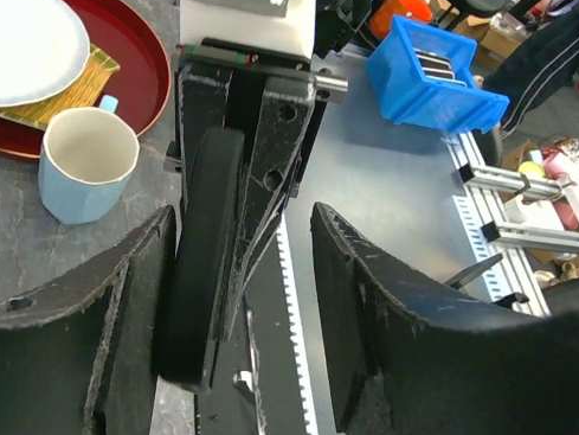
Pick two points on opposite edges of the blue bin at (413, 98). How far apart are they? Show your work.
Real size: about 25.3 cm
Edges: (367, 60), (507, 103)
Size in pixels = sqrt((507 - 367)^2 + (103 - 60)^2) = 146 px
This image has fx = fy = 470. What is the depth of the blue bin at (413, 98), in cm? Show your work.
Distance from the camera = focal length * real size / size in pixels = 470 * 25.3 / 146 = 81.4 cm
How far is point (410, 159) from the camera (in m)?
0.787
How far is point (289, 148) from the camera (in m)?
0.203
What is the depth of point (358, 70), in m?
0.868
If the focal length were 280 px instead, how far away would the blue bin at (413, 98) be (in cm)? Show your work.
Distance from the camera = focal length * real size / size in pixels = 280 * 25.3 / 146 = 48.5 cm
